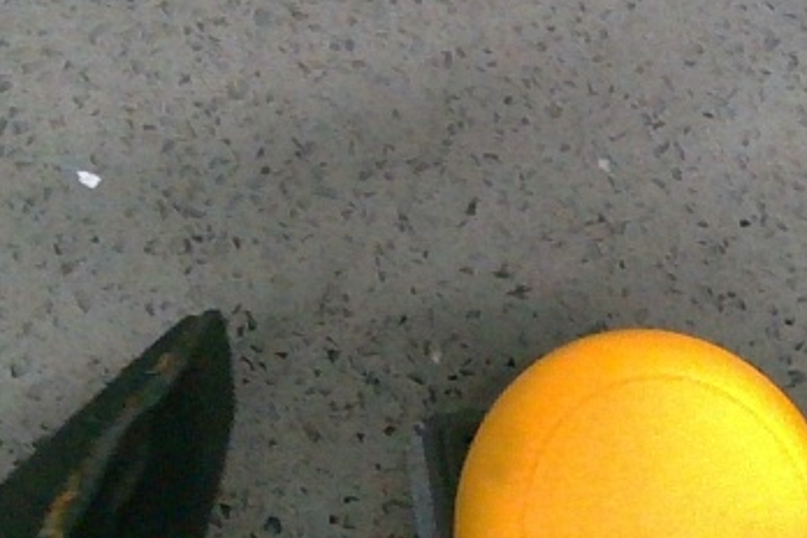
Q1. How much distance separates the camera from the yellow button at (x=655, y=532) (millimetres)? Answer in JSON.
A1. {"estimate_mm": 85}

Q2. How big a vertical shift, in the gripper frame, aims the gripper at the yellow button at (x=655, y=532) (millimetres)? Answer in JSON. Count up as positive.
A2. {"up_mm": -5}

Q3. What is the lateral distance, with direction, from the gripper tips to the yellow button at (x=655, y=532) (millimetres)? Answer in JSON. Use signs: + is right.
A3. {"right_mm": 11}

